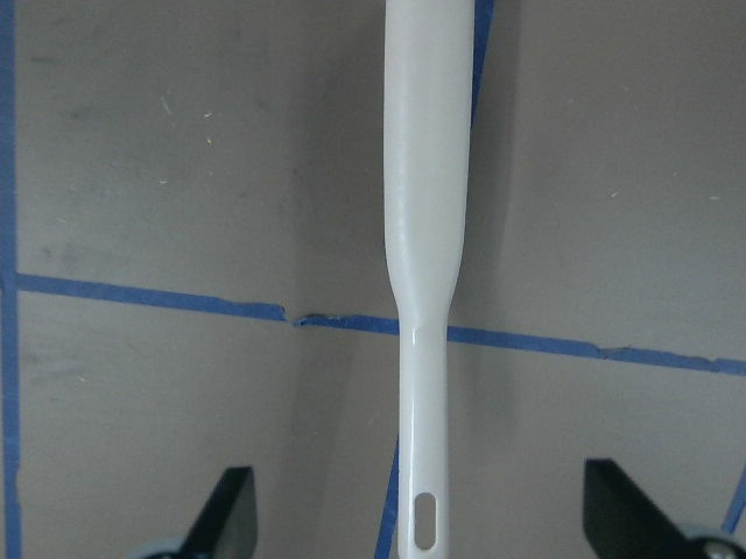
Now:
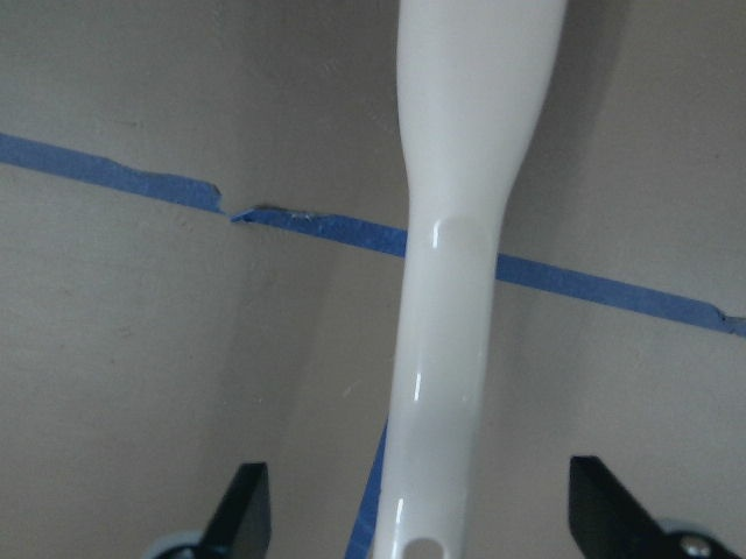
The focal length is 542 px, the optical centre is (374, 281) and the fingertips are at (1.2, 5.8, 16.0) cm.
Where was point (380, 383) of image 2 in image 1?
[391, 414]
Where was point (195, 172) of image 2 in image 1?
[269, 300]
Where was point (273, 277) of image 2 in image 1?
[319, 356]
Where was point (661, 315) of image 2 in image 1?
[560, 352]
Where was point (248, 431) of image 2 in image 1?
[310, 454]
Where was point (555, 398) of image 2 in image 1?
[502, 412]
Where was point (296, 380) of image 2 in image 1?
[338, 418]
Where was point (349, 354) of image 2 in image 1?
[369, 398]
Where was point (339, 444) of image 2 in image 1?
[369, 456]
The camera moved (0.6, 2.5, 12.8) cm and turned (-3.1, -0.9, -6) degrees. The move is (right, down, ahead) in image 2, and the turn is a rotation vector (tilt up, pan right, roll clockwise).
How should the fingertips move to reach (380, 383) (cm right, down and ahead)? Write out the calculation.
Same point in image 1: (391, 414)
Lens distortion: small
Corrected for the turn = (391, 414) rotated by (3.1, 0.9, 6) degrees = (387, 385)
Parallax in x = 387 - 380 = 7 px, too small to triangulate
Depth by eye ≈ 21.4 cm
Right of the camera = (x - centre x) × depth / focal length = (380 - 374) × 21.4 / 542 = 0.2 cm
Down from the camera = (y - centre y) × depth / focal length = (383 - 281) × 21.4 / 542 = 4.0 cm
From the fingertips = (right, down, depth) - fingertips = (0.2, 4.0, 21.4) - (1.2, 5.8, 16.0) = (-1.0, -1.8, 5.4) cm
Would the fingertips close on that exact spot? no
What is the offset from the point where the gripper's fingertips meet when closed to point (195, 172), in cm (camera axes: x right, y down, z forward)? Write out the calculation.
Same point in image 1: (269, 300)
Lens distortion: small
Corrected for the turn = (269, 300) rotated by (3.1, 0.9, 6) degrees = (278, 260)
Parallax in y = 260 - 172 = 88 px
Pixels from centre = 260 - 281 = -21 px
Depth = (focal length × move down - pixels from centre × move ahead) / parallax = (542 × 2.5 - (-21) × 12.8) / 88 = (1355 - (-268.8)) / 88 = 1623.8 / 88 = 18.5 cm
Right of the camera = (x - centre x) × depth / focal length = (195 - 374) × 18.5 / 542 = -6.1 cm
Down from the camera = (y - centre y) × depth / focal length = (172 - 281) × 18.5 / 542 = -3.7 cm
From the fingertips = (right, down, depth) - fingertips = (-6.1, -3.7, 18.5) - (1.2, 5.8, 16.0) = (-7.3, -9.5, 2.5) cm
Would the fingertips close on that exact spot? no
